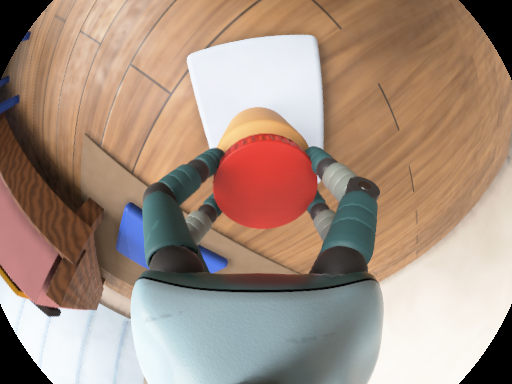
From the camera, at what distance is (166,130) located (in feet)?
0.982

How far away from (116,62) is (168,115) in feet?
0.636

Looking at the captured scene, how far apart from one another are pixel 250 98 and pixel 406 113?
1.186 feet

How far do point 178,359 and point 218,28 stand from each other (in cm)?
35.4

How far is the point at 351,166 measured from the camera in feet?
1.134

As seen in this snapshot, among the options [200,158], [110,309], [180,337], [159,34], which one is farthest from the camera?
[110,309]

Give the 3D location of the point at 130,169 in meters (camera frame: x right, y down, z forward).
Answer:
(-0.329, -0.059, 0.354)

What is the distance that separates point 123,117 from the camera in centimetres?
27.0

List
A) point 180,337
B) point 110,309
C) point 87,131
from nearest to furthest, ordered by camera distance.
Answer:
point 180,337 < point 87,131 < point 110,309

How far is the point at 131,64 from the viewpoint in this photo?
20.2 cm

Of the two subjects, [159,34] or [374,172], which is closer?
[159,34]

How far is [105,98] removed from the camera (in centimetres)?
23.4

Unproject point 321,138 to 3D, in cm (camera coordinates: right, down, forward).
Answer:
(12.1, -9.9, 28.4)

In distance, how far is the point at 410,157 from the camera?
316 millimetres

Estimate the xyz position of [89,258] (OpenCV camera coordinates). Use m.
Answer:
(-0.658, 0.263, 0.392)

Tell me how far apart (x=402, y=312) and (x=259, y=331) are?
1382mm

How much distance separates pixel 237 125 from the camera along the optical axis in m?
0.122

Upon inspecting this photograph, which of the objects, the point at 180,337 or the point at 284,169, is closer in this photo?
the point at 180,337

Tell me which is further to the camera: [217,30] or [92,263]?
[92,263]

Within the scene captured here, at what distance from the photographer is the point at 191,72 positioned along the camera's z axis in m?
0.213

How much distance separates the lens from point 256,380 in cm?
1.6

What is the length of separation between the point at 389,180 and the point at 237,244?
0.493m

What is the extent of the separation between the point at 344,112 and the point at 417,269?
1.261 meters
